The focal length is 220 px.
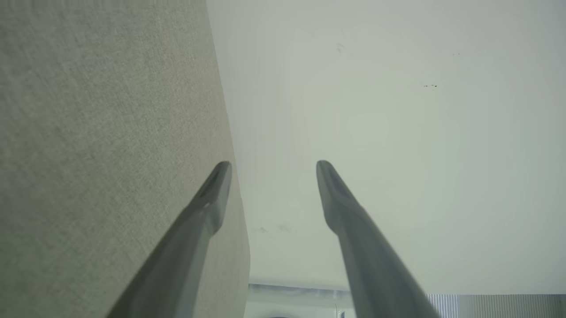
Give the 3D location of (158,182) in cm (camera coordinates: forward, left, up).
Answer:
(18.8, 10.8, -2.7)

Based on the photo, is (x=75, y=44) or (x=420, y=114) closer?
(x=75, y=44)

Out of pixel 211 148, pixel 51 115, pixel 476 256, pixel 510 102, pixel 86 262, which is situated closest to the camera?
pixel 51 115

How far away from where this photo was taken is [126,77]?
0.492ft

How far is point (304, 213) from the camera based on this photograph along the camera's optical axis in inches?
35.25

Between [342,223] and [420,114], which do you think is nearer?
[342,223]

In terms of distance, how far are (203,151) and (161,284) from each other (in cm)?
23.0

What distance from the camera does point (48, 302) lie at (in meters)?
0.11

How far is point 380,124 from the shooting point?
648 millimetres

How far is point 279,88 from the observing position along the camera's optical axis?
0.61 metres

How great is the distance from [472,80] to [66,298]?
32.14 inches

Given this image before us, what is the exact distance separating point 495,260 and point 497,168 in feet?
1.72

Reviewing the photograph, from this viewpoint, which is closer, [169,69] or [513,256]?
[169,69]

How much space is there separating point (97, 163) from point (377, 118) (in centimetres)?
65.3

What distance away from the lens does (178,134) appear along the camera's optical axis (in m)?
0.21

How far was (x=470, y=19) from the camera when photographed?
0.48 m

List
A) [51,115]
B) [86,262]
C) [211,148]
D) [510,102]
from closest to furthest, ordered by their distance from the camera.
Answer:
[51,115]
[86,262]
[211,148]
[510,102]

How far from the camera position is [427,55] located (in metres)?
0.53

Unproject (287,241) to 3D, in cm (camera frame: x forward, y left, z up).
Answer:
(100.9, -2.4, -41.6)

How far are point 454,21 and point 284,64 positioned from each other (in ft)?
1.36

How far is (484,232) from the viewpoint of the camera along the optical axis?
0.86 m

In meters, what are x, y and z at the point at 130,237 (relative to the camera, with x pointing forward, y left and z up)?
(0.162, 0.116, -0.066)

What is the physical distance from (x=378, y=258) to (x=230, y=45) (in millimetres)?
608
